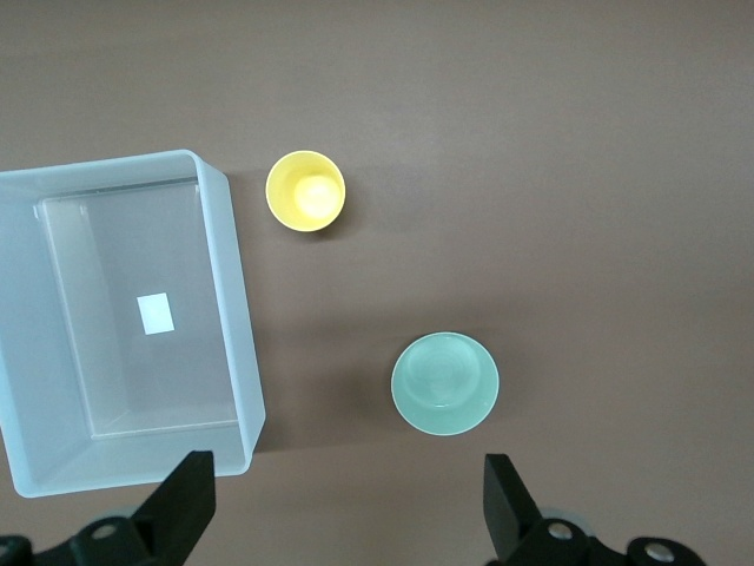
Quick check: fingertips to the green bowl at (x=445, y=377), along the approach axis, how far? Answer: around 388 mm
does the tool need to go right to center on the green bowl
(Y/N) Answer: Y
